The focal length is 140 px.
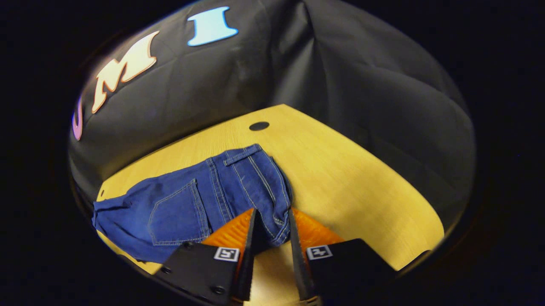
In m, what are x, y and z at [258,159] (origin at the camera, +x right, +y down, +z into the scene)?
(-0.023, 0.005, 0.214)

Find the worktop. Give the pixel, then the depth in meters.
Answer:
(340, 170), 0.195 meters

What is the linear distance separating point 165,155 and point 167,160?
40 millimetres

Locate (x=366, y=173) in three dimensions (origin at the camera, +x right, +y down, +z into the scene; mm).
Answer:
(149, 31, 178)

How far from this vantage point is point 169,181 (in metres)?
0.201

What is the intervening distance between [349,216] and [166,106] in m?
0.552

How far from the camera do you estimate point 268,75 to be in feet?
1.413

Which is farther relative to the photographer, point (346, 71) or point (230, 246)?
point (346, 71)

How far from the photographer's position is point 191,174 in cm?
21.4

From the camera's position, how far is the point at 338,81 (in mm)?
481

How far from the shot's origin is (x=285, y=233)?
4.48 inches

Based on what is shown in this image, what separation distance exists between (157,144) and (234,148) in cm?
35.8

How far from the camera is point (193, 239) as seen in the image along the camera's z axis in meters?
0.111

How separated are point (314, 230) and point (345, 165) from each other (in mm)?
152

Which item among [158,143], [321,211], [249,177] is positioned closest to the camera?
[321,211]

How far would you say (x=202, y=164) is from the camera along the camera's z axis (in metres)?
0.228

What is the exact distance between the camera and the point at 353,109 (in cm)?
51.1
